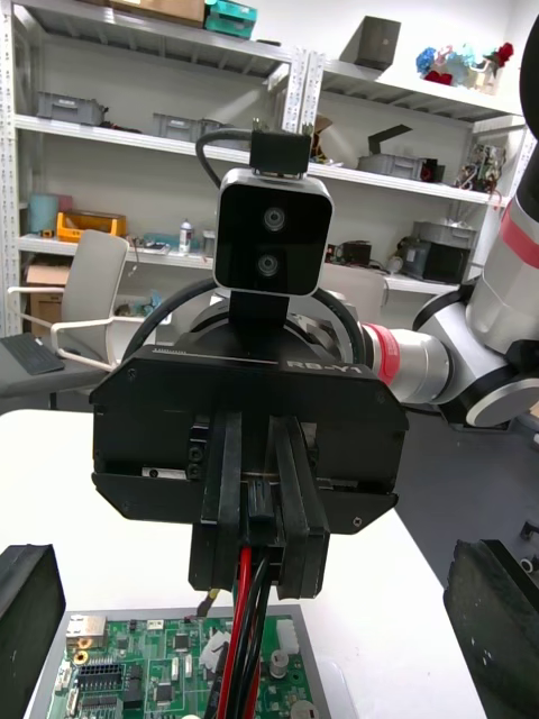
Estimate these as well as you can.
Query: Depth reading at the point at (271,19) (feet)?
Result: Around 7.7 ft
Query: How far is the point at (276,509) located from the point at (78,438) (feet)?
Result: Around 2.7 ft
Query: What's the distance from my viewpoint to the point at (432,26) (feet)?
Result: Around 8.4 ft
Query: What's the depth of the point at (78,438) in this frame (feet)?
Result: Around 2.7 ft
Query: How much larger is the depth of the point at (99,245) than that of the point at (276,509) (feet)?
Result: Around 5.6 ft
